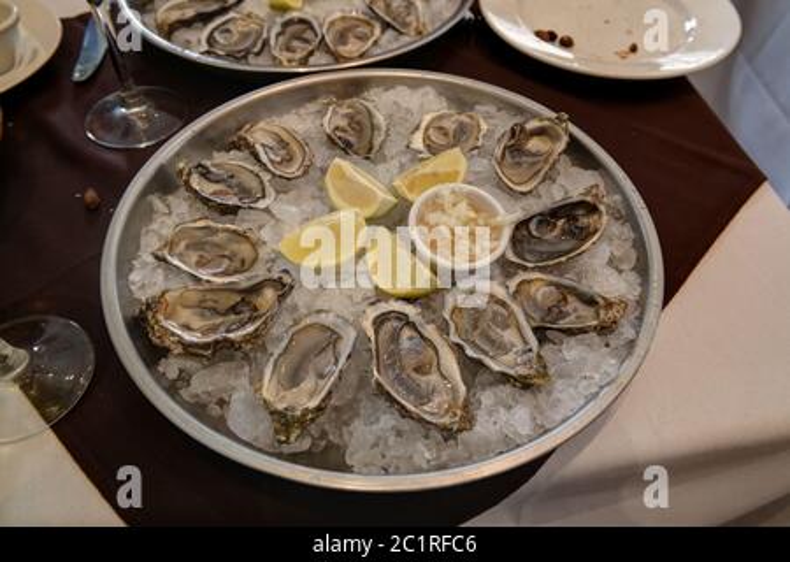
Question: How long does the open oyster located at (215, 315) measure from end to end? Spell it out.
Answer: Four inches

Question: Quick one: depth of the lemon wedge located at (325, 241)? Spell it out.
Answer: Twenty-seven inches

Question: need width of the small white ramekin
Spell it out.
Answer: Three inches

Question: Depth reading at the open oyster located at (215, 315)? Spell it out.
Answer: Twenty-six inches

